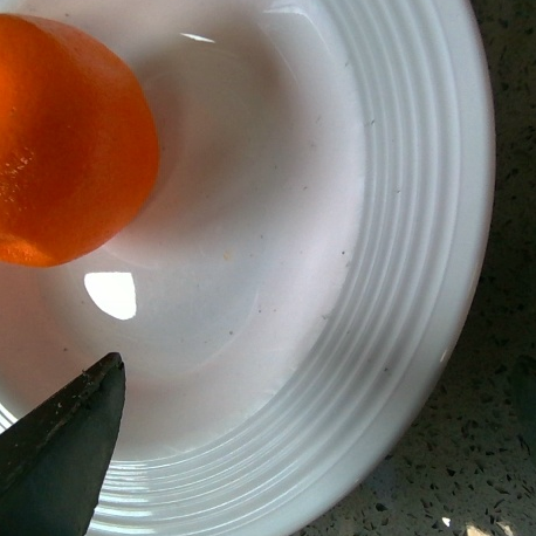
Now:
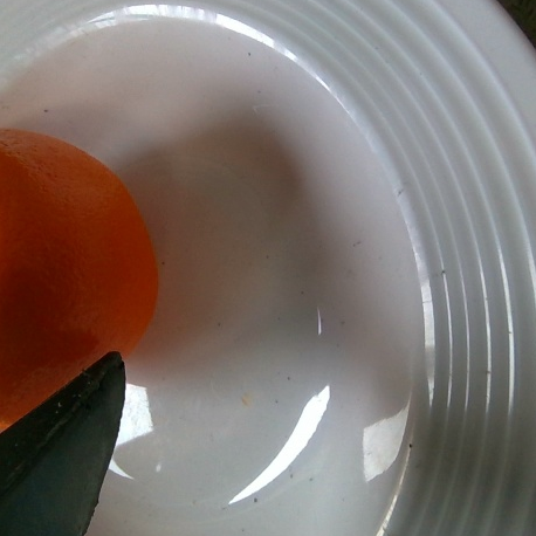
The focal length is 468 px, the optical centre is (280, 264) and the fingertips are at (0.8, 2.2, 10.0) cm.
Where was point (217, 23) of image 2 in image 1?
out of view
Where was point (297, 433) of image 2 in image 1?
[266, 278]
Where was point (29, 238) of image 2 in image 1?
[61, 91]
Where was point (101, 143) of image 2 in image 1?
[115, 41]
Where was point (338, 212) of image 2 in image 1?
[305, 97]
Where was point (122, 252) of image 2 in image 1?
[132, 122]
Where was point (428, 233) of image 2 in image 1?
[364, 94]
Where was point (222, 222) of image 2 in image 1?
[214, 112]
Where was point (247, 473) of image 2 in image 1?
[225, 312]
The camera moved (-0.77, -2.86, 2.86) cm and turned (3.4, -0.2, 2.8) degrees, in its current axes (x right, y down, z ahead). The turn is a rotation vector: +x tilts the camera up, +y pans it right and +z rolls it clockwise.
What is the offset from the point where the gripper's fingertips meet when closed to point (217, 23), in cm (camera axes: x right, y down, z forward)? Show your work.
Match in image 1: out of view, so can't triangulate
Depth ~ 10.9 cm
Right of the camera = (x - centre x) * depth / focal length = (217 - 280) * 10.9 / 468 = -1.5 cm
Down from the camera = (y - centre y) * depth / focal length = (23 - 264) * 10.9 / 468 = -5.6 cm
From the fingertips = (right, down, depth) - fingertips = (-1.5, -5.6, 10.9) - (0.8, 2.2, 10.0) = (-2.3, -7.8, 0.9) cm
If I closed now, would that point be between the fingertips? no
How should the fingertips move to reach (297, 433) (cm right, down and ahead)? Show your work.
Match in image 1: (266, 278)
Lens distortion: small
Corrected for the turn = (266, 278) rotated by (-3.4, 0.2, -2.8) degrees = (269, 306)
Disparity in y = 306 - 433 = -127 px
Pixels from centre = 306 - 264 = 42 px
Depth = (focal length * move down - pixels from centre * move ahead) / disparity = (468 * (-2.86) - 42 * 2.86) / (-127) = (-1338.48 - 120.12) / (-127) = -1458.6 / (-127) = 11.5 cm
Right of the camera = (x - centre x) * depth / focal length = (297 - 280) * 11.5 / 468 = 0.4 cm
Down from the camera = (y - centre y) * depth / focal length = (433 - 264) * 11.5 / 468 = 4.2 cm
From the fingertips = (right, down, depth) - fingertips = (0.4, 4.2, 11.5) - (0.8, 2.2, 10.0) = (-0.4, 2.0, 1.5) cm
If I closed now, would that point be between the fingertips? no
